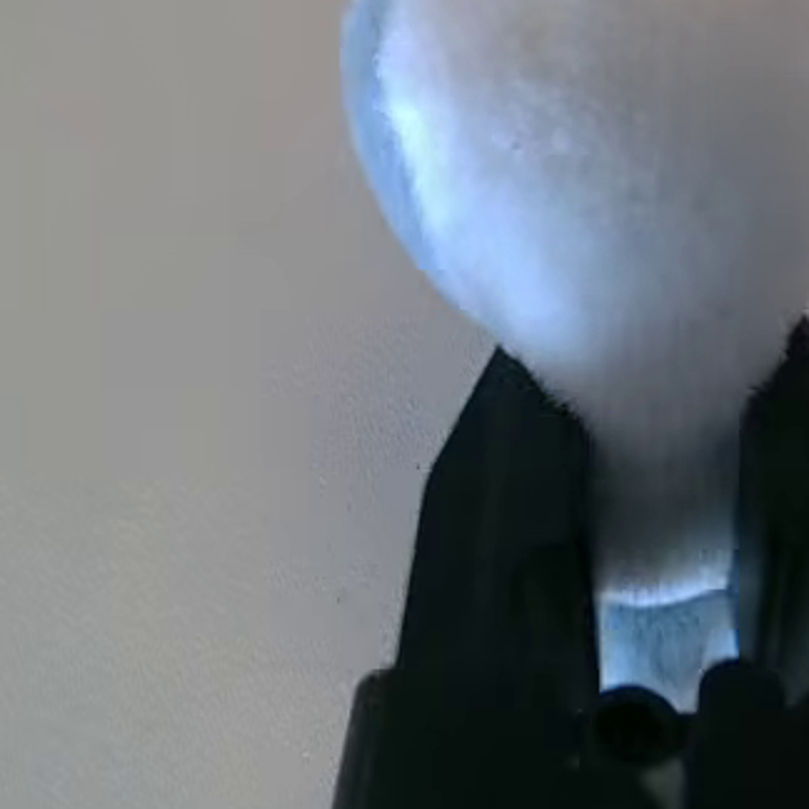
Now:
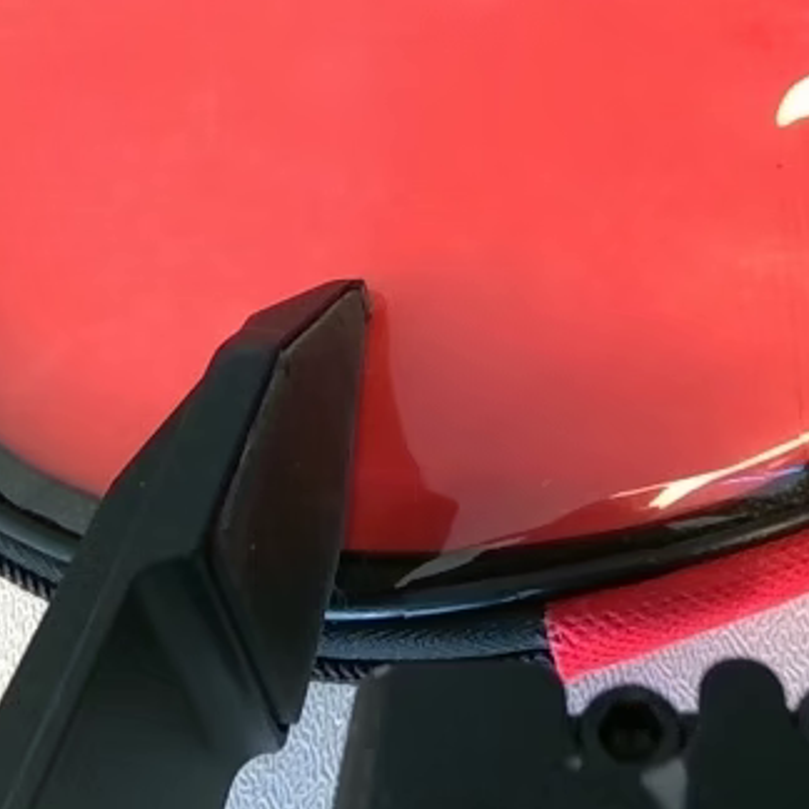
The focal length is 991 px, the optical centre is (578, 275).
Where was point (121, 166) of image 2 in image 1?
out of view
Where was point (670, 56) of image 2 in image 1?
out of view
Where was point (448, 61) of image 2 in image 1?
out of view
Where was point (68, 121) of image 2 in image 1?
out of view
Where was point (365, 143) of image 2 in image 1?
out of view
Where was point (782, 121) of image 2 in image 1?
out of view
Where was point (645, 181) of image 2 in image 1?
out of view
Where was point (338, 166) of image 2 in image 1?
out of view
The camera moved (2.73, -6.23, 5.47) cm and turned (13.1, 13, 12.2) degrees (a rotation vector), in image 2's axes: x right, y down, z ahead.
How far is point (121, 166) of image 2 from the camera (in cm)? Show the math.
Same point in image 1: out of view, so can't triangulate
Depth ≈ 14.8 cm
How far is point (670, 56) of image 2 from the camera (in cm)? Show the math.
Same point in image 1: out of view, so can't triangulate
Depth ≈ 14.3 cm
